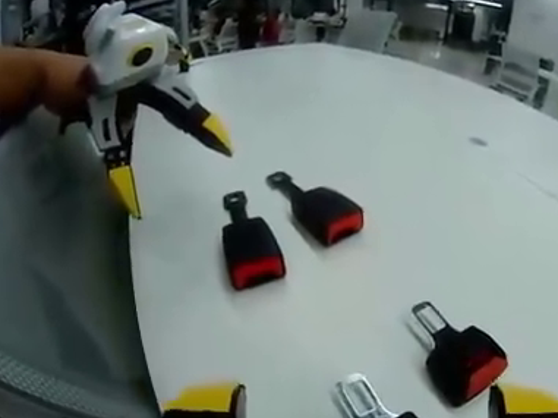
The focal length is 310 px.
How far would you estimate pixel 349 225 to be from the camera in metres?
0.313

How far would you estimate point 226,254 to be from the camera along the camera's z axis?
28.8cm

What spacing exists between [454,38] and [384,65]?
4.009 metres

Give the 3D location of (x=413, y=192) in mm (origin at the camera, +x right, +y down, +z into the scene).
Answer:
(183, -26, 401)

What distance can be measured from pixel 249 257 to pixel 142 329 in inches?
4.86

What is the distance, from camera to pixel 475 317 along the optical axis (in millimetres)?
228

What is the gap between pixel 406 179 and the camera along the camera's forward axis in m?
0.429

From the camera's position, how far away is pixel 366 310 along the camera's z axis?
0.828 ft

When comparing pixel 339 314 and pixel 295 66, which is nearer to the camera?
pixel 339 314

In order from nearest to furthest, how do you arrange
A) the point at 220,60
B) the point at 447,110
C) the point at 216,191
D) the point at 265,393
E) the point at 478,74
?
the point at 265,393 → the point at 216,191 → the point at 447,110 → the point at 220,60 → the point at 478,74

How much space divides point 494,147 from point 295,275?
53.8 cm

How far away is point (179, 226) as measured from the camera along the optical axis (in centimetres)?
37.5

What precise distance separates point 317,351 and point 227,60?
60.97 inches

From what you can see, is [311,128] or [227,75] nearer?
[311,128]

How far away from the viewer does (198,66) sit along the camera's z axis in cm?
140.8

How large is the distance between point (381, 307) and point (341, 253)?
0.253 ft

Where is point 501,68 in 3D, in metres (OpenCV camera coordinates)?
(1.959, -1.461, 2.187)

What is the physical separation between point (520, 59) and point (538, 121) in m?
2.180

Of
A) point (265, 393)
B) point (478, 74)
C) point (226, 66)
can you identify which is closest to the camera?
point (265, 393)

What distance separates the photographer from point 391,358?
21.0 cm

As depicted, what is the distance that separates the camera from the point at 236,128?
631mm

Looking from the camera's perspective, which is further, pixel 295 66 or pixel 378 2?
pixel 378 2

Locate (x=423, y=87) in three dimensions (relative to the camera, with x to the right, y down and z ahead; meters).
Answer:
(0.438, -0.412, 0.876)
